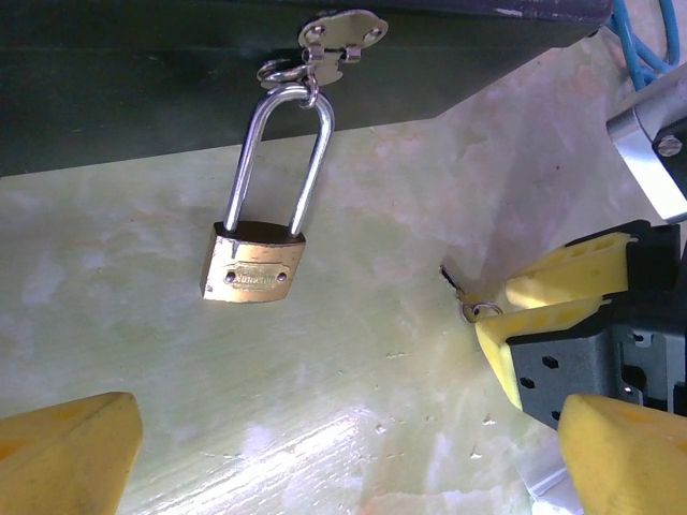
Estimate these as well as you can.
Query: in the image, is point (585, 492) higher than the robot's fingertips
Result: No.
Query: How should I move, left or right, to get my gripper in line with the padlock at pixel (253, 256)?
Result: Left.
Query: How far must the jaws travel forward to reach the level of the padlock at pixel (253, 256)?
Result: 0.046m.
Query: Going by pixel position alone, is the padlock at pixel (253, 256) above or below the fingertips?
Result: Above.
